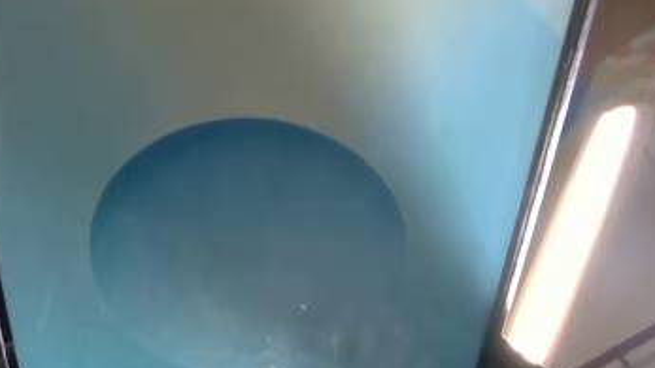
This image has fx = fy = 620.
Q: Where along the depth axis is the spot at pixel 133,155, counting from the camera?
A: 2.8 in, roughly.
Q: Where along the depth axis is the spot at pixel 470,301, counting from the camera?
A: 3.4 in, roughly.
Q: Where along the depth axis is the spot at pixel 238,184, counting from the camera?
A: 3.0 in, roughly.
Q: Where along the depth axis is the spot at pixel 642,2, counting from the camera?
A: 35.5 in, roughly.
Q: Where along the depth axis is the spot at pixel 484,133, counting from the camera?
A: 3.0 in, roughly.
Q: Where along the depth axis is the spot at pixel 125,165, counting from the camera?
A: 2.9 in, roughly.
